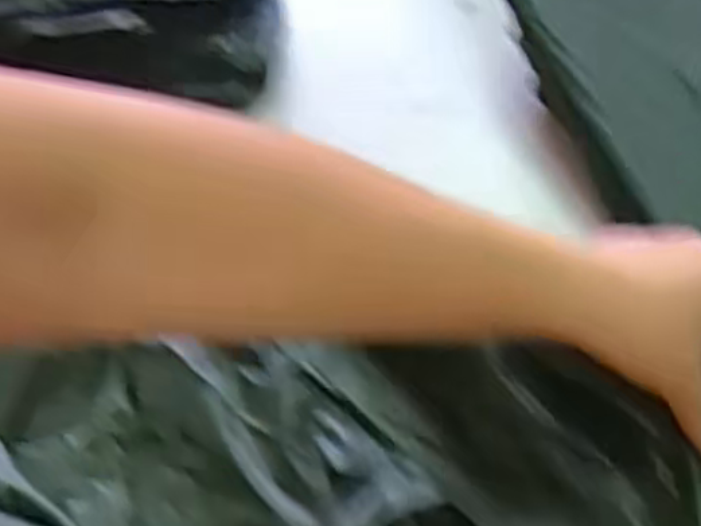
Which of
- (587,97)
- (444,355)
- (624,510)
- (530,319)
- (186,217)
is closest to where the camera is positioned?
(186,217)

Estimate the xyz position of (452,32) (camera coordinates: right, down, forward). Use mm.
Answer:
(77, -170, 747)

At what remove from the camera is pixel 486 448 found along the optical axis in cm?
45.4

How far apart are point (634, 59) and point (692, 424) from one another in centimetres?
27.4

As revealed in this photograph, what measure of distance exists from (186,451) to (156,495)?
0.087 feet

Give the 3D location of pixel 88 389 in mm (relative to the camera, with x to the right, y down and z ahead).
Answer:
(-142, 69, 540)

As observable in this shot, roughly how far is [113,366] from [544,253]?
266mm

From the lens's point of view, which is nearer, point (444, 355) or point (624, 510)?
point (624, 510)

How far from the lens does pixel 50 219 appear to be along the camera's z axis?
0.962 feet

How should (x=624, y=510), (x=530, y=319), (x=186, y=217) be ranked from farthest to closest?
(x=624, y=510) > (x=530, y=319) > (x=186, y=217)

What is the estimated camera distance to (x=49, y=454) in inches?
20.02

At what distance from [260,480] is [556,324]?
184mm

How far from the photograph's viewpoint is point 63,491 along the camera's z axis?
0.494m

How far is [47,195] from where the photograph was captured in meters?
0.293

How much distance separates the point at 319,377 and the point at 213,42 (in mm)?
264

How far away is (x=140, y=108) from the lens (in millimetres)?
317

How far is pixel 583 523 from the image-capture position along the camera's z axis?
0.428 meters

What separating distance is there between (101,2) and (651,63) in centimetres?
34.7

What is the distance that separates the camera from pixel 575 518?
430mm

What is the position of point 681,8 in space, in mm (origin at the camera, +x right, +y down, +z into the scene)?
(207, -158, 621)

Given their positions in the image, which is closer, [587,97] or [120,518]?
[120,518]

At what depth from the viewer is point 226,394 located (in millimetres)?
510
